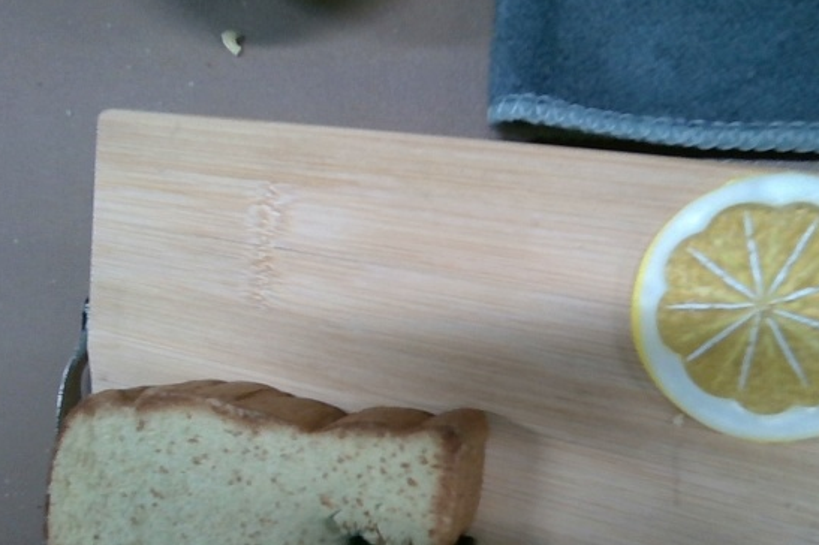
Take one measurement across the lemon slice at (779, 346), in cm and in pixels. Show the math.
Actual size ≈ 5.9 cm
Endpoints: (779, 174), (779, 439)
Apparent size = 439 - 174 = 265 px
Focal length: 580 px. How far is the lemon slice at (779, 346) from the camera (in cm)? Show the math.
Depth = focal length * actual size / apparent size = 580 * 5.9 / 265 = 12.9 cm
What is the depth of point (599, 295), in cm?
14.2
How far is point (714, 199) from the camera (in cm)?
13.0
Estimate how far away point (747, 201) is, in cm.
12.8
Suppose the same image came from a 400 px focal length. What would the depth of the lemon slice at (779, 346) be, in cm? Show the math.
Depth = focal length * actual size / apparent size = 400 * 5.9 / 265 = 8.9 cm
